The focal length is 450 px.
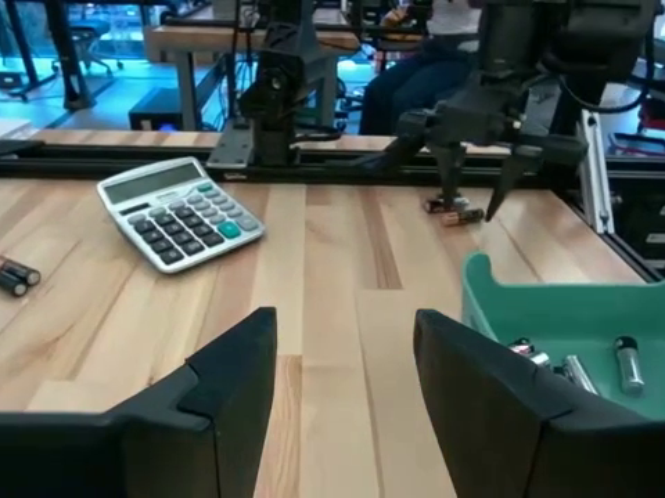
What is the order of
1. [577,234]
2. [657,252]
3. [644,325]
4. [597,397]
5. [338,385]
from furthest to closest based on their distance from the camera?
[657,252] > [577,234] > [644,325] > [338,385] > [597,397]

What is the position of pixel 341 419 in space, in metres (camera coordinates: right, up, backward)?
(0.005, -0.109, -0.284)

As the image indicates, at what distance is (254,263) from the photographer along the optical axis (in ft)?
1.390

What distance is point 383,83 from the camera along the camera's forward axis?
8.486ft

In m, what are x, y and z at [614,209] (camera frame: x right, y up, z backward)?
(0.375, 0.053, -0.615)

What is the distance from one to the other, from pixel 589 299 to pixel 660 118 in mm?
3120

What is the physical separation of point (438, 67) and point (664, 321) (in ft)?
7.574

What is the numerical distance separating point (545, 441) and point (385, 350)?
28.5 cm

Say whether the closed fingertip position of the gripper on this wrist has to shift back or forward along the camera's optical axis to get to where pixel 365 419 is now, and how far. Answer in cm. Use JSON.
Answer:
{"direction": "forward", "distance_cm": 17.6}

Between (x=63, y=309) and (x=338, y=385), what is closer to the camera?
(x=338, y=385)

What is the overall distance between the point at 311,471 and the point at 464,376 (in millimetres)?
206

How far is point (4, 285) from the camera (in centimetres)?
36.3

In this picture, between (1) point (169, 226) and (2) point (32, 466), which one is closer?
(2) point (32, 466)

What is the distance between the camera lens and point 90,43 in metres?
4.266

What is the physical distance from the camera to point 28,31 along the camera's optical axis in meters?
4.037

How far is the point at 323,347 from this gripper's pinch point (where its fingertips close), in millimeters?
234

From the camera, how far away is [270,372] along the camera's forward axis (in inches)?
3.55

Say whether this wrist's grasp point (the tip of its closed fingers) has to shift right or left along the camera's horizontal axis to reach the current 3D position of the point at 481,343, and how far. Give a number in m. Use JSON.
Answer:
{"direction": "right", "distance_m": 0.023}

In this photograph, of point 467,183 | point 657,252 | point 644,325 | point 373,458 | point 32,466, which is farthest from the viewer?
point 657,252

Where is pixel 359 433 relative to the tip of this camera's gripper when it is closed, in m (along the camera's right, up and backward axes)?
(0.012, -0.094, -0.167)

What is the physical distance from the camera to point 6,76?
4039mm

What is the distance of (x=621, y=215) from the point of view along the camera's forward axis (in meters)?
0.620

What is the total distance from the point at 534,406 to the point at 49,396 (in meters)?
0.317

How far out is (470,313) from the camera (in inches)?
10.81

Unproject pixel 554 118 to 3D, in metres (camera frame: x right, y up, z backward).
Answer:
(0.275, 0.163, -0.571)

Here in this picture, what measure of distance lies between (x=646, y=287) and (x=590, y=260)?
0.428 ft

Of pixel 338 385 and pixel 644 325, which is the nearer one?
pixel 338 385
